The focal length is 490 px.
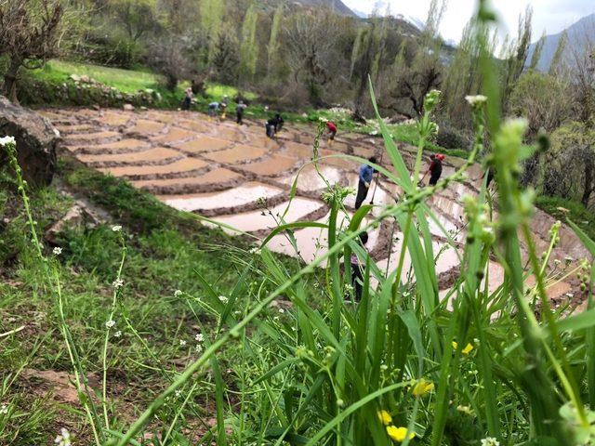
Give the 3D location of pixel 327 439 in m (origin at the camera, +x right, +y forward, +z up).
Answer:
(0.06, 0.90, -0.40)

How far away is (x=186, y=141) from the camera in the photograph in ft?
47.2

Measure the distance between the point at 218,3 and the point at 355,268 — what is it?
3348cm

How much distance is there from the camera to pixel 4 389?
1.71 meters

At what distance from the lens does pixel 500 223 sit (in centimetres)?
34

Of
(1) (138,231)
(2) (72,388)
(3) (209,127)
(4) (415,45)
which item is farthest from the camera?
(4) (415,45)

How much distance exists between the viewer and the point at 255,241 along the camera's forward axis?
8016 mm

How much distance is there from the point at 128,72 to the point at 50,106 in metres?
9.99

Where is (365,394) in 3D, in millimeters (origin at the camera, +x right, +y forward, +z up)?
(114, 813, -285)

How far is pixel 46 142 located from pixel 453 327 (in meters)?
6.85

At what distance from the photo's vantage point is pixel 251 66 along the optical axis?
31109 mm

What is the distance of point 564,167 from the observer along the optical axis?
13.7 meters

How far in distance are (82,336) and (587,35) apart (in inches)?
618

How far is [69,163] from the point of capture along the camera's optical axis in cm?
852

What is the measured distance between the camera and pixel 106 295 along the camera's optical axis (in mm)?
3686

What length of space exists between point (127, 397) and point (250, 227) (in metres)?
6.20

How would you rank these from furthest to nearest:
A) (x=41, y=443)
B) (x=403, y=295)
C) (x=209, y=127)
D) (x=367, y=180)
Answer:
(x=209, y=127), (x=367, y=180), (x=41, y=443), (x=403, y=295)

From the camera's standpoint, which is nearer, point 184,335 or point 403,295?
point 403,295

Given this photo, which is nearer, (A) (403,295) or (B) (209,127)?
(A) (403,295)

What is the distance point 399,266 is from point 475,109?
288 millimetres

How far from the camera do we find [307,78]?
32344mm

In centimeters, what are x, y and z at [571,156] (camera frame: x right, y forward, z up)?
(717, 1279, 174)

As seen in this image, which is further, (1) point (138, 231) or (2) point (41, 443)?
(1) point (138, 231)
